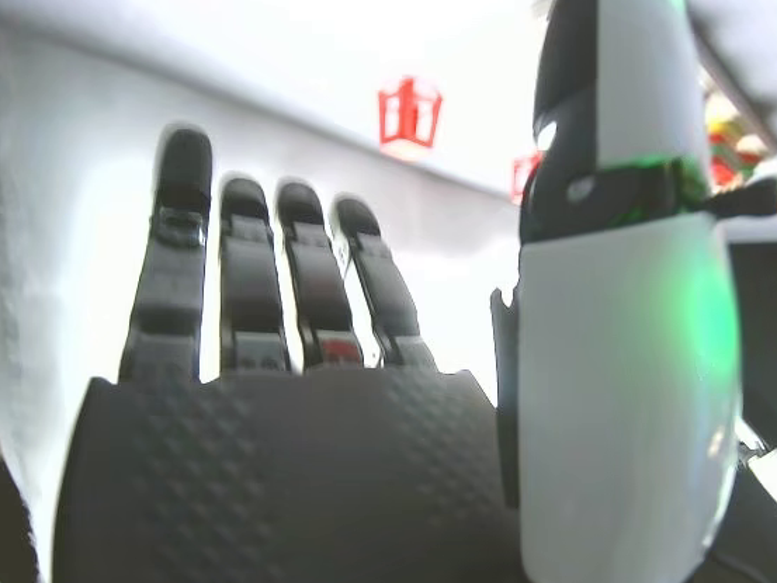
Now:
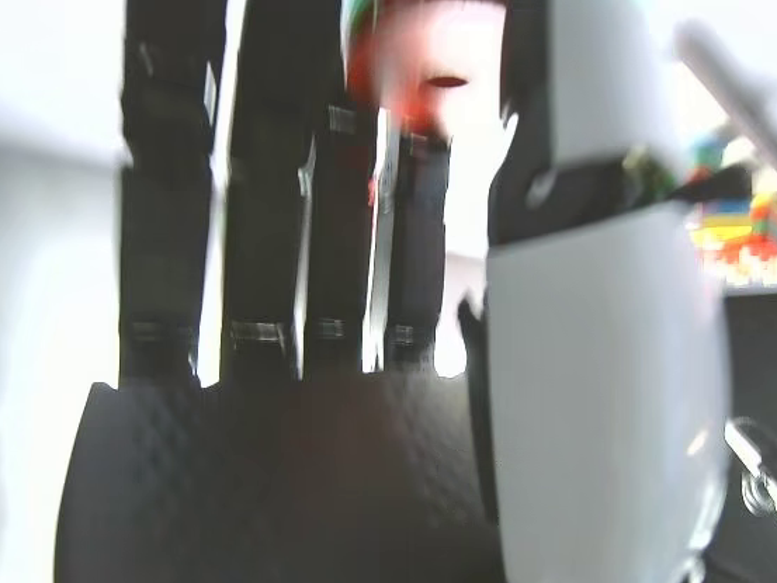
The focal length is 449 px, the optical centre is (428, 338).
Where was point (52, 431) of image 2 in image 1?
[101, 298]
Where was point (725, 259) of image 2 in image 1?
hidden
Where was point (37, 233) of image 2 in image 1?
[96, 118]
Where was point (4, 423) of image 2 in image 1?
[62, 285]
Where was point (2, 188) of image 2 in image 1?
[69, 73]
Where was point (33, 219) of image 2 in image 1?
[93, 104]
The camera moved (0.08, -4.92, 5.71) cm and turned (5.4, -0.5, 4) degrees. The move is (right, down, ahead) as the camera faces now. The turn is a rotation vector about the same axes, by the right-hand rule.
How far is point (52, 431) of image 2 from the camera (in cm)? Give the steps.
Same point in image 1: (101, 298)
Lens distortion: too large to triangulate
Depth ~ 32.0 cm
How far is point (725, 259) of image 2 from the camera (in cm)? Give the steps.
Same point in image 1: hidden, so can't triangulate
Depth ~ 26.2 cm
